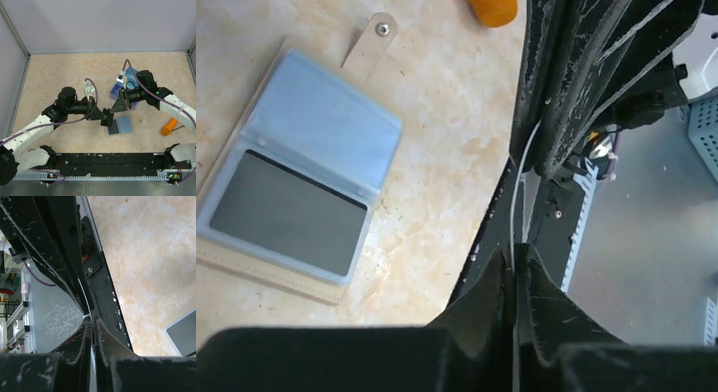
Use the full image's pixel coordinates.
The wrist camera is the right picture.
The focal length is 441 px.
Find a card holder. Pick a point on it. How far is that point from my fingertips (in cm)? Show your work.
Where the fingertips would meet: pixel (514, 255), depth ≈ 14.9 cm
Card holder: pixel (295, 169), depth ≈ 28.3 cm
Ahead = object depth - fingertip depth = 28.3 - 14.9 = 13.4 cm
Right of the fingertips ≈ -14.2 cm
Down from the fingertips ≈ -3.8 cm
Distance = √(ahead² + right² + down²) = √(13.4² + (-14.2)² + (-3.8)²) = 19.9 cm
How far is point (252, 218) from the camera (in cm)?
25.9
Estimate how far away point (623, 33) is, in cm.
12.9
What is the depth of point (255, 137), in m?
0.271
